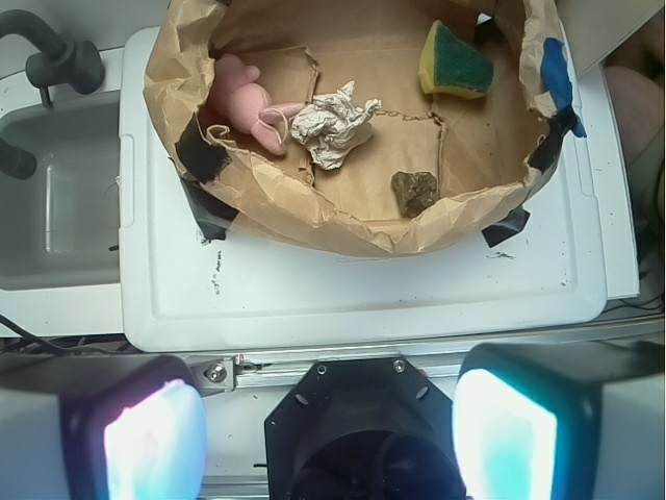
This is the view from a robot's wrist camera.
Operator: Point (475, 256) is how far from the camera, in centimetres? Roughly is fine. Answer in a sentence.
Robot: From where the picture was taken, point (475, 256) is about 29 centimetres away.
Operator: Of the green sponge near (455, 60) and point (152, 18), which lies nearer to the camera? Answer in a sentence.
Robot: Out of the green sponge near (455, 60) and point (152, 18), closest to the camera is the green sponge near (455, 60).
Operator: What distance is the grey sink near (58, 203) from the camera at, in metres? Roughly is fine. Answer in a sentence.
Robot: The camera is separated from the grey sink near (58, 203) by 0.39 metres.
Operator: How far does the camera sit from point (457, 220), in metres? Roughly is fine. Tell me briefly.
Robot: Point (457, 220) has a depth from the camera of 0.16 metres.
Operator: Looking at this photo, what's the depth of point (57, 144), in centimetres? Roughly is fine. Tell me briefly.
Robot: From the lens, point (57, 144) is about 38 centimetres away.
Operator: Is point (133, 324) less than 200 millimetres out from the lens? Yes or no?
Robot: no
